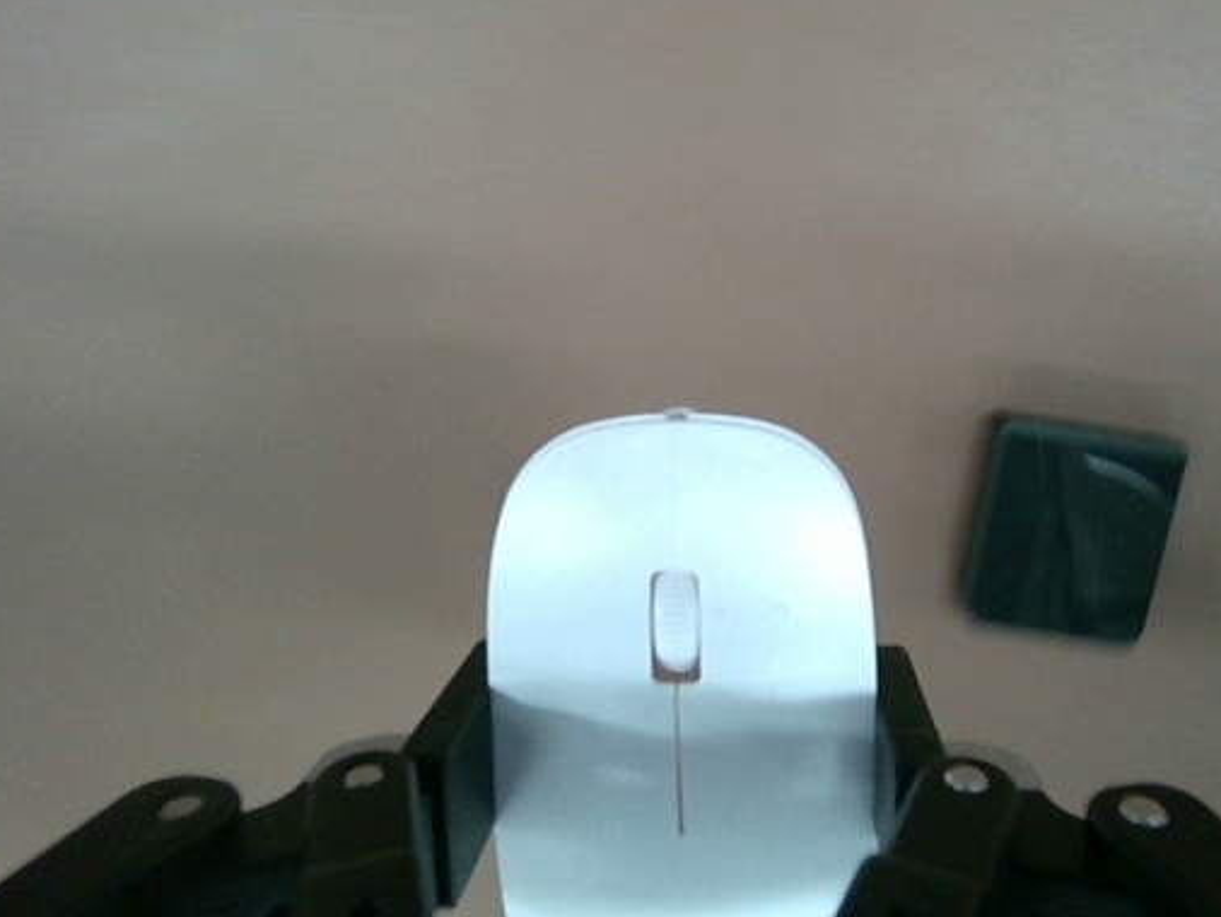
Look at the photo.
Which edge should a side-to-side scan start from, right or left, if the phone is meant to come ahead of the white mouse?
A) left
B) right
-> B) right
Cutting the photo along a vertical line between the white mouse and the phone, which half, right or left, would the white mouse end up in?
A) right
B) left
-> B) left
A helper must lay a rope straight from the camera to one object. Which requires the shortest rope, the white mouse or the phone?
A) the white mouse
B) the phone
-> A) the white mouse
